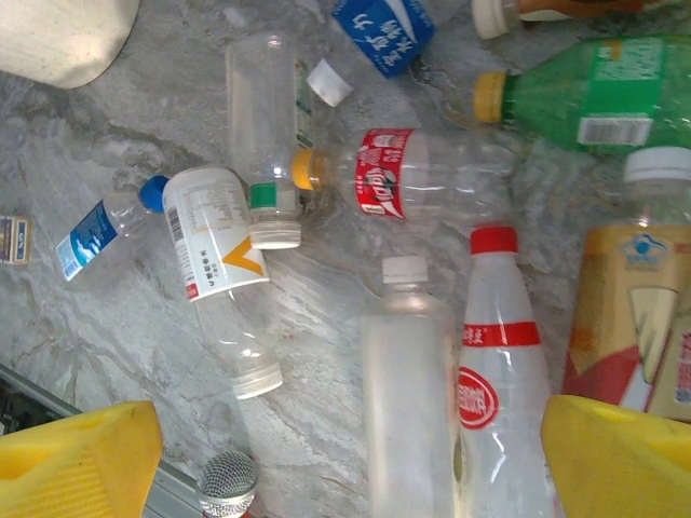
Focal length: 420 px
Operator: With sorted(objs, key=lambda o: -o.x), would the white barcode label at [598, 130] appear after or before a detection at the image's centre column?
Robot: before
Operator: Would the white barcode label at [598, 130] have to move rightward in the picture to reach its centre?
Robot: no
